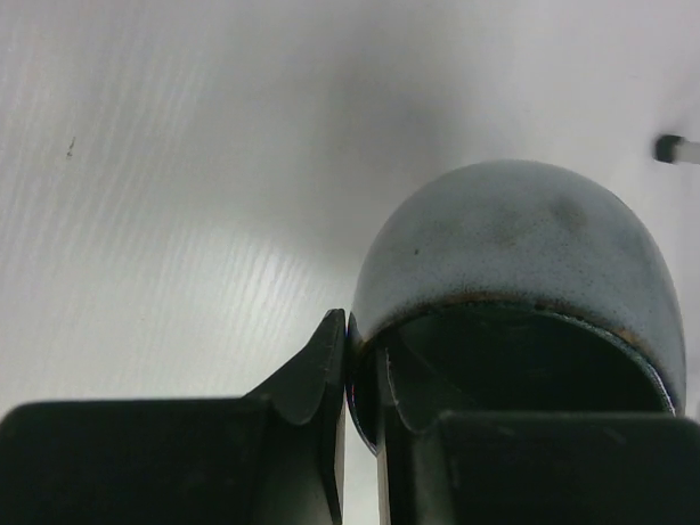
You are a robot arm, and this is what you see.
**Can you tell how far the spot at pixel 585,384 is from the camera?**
approximately 0.137m

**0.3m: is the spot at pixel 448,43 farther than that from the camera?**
no

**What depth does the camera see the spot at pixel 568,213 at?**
approximately 0.110m

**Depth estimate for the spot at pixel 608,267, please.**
approximately 0.102m

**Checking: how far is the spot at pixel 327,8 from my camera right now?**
approximately 0.166m

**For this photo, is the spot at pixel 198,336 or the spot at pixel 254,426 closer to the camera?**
the spot at pixel 254,426

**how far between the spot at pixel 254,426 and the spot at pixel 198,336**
approximately 0.166m

